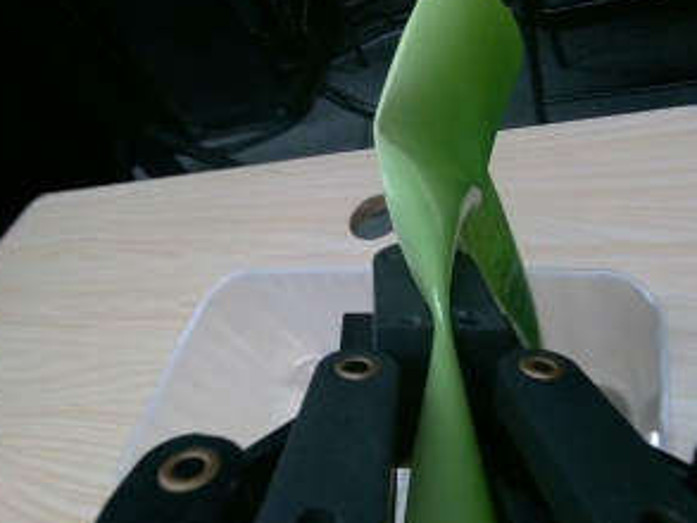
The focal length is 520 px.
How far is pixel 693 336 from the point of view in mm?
268

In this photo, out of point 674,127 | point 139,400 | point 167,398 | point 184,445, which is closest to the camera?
point 184,445

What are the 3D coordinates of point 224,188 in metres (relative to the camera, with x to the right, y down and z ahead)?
(-0.128, -0.076, 0.546)

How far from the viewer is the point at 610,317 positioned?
226mm

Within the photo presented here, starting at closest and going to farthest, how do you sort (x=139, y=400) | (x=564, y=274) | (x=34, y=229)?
(x=564, y=274)
(x=139, y=400)
(x=34, y=229)

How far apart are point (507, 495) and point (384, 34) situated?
202.1cm

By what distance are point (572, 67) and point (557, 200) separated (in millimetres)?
1239

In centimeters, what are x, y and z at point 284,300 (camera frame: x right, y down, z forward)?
(-3.8, 2.4, 31.4)

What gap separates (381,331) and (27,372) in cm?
52.7

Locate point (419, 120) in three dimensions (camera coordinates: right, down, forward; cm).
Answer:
(1.5, -2.9, 10.5)

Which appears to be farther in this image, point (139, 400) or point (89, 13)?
point (89, 13)

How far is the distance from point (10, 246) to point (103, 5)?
1112mm

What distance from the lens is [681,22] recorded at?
1316 mm

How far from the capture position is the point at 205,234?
0.511 meters

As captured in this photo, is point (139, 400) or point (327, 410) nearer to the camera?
point (327, 410)

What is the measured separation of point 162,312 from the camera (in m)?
0.467

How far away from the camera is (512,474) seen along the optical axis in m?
0.068

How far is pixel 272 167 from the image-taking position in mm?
535

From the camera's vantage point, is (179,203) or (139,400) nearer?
(139,400)

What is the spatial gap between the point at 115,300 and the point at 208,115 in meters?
1.365

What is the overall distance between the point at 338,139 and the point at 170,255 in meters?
1.219

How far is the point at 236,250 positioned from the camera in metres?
0.475

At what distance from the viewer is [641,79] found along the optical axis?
1259mm
